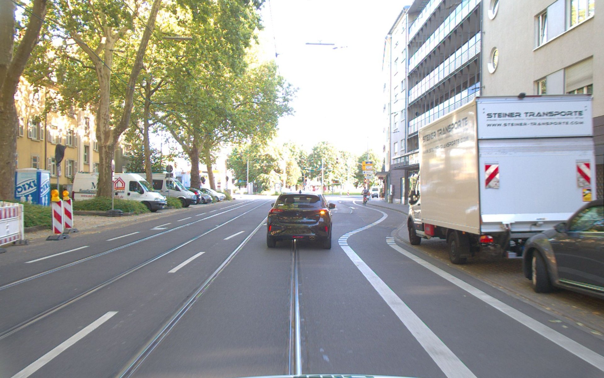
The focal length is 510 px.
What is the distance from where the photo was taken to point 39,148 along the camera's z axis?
4461cm

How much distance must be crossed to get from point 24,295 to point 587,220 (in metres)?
7.93

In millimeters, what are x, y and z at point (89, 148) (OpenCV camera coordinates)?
(-23568, -3891, 54938)

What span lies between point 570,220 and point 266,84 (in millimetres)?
49329

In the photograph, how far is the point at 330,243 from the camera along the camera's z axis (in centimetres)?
1277

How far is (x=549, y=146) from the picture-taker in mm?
9302

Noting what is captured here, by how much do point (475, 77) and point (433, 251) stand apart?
2516cm

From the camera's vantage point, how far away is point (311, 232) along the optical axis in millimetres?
12298

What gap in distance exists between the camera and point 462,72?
32.6 metres

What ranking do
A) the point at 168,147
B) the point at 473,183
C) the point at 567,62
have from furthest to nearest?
the point at 168,147 → the point at 567,62 → the point at 473,183

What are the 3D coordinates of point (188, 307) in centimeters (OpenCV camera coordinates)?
(-155, 152, 667)

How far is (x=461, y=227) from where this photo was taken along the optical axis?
10409mm

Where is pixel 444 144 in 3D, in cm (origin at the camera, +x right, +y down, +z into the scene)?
(305, -88, 1125)

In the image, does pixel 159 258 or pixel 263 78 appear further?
pixel 263 78

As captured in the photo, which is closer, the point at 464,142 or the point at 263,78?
the point at 464,142

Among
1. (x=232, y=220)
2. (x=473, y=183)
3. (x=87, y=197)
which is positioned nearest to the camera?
(x=473, y=183)

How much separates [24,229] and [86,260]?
4.73 meters

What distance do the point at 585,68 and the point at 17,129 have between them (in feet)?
69.5

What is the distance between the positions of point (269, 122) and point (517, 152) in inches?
2071

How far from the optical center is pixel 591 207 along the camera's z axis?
697 centimetres

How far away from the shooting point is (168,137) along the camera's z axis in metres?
65.2

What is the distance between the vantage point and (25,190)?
79.1 feet

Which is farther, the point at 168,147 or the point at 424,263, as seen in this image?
the point at 168,147
